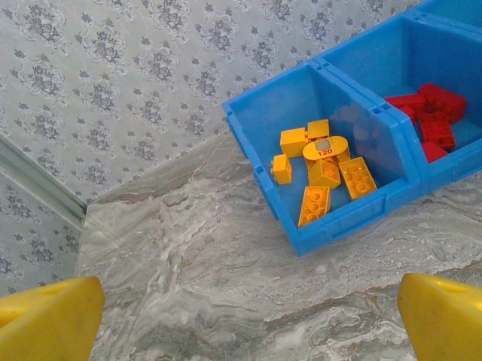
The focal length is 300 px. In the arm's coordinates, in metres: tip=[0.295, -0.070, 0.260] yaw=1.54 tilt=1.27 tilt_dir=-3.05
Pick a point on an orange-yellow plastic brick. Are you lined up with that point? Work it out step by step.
Orange-yellow plastic brick: at (358, 180)
Going straight down, the gripper lands: below the image
Error right in the image ≈ 0.073 m
Error up in the image ≈ 0.235 m
Image right, in the arm's axes = (cos(yaw), sin(yaw)) = (cos(1.54), sin(1.54)) = (0.031, 1.000)
Image up, in the arm's axes = (-sin(yaw), cos(yaw)) = (-1.000, 0.031)
Move = error right × image right + error up × image up = 0.073 × (0.031, 1.000) + 0.235 × (-1.000, 0.031) = (-0.233, 0.080) m
Goal = tip + move = (0.295, -0.070) + (-0.233, 0.080) = (0.062, 0.010) m
Distance to move = √((-0.233)² + 0.080²) = 0.246 m
Lined up (within 0.02 m)? 0.246 ≥ 0.02, so no
